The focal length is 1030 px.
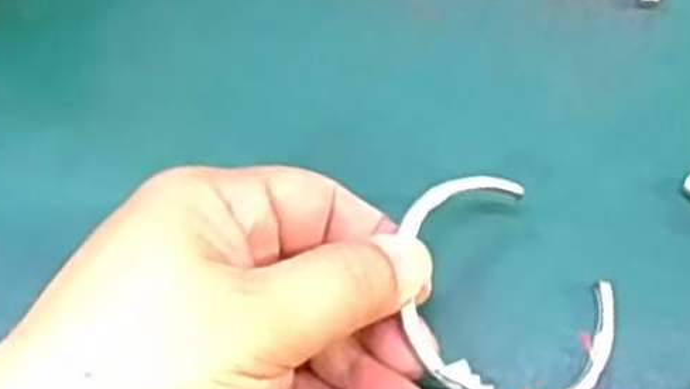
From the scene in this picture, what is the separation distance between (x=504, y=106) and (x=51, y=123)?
0.14m

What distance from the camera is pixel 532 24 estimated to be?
0.32 meters

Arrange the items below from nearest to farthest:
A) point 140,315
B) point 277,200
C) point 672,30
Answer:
point 140,315, point 277,200, point 672,30

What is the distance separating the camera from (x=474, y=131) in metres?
0.31

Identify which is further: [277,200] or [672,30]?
[672,30]

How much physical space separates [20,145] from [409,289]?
5.34 inches

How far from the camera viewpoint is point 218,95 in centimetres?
32.1

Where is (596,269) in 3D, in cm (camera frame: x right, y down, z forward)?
(7.2, 2.2, 28.9)

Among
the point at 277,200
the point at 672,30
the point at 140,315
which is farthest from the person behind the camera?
the point at 672,30

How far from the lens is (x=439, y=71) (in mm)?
314

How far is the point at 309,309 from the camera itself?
9.21 inches

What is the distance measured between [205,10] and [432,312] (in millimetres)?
122

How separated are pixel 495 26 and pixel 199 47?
0.09 m

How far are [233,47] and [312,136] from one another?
0.04m

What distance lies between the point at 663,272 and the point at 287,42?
0.442 feet

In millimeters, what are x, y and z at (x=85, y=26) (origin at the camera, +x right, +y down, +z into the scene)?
(-80, -53, 333)

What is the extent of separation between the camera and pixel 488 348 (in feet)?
0.94

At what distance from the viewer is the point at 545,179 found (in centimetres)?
29.9

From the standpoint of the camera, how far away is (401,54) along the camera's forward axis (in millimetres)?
318

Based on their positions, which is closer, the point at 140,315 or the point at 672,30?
the point at 140,315

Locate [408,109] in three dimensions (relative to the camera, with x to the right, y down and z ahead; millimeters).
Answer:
(19, -26, 311)

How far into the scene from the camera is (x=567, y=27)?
31.4cm
